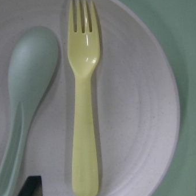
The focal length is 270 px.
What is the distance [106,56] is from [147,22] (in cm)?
4.3

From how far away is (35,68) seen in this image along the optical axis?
207 millimetres

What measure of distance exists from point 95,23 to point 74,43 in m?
0.023

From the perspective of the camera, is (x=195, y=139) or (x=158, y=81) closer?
(x=158, y=81)

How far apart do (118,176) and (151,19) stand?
0.133m

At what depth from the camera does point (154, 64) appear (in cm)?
19.8

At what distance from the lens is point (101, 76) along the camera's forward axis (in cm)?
21.6

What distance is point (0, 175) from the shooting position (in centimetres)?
23.4

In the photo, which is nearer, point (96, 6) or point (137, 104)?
point (96, 6)

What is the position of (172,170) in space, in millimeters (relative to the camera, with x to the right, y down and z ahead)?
(64, 62, 229)

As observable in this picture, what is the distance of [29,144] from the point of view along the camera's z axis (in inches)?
9.06

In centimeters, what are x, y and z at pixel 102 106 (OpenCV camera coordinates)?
(0.3, 0.7, 22.1)

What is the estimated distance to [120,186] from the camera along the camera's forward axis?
226mm

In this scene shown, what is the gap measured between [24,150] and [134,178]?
0.315ft

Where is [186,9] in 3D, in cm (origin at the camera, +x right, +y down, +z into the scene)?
(6.9, -6.9, 20.5)

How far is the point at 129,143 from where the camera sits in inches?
8.84

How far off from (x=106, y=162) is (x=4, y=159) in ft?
0.285

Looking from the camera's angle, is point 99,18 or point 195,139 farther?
point 195,139

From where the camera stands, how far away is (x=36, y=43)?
20.7cm

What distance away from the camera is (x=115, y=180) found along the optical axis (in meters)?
0.229

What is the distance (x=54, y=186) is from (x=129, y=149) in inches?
2.91
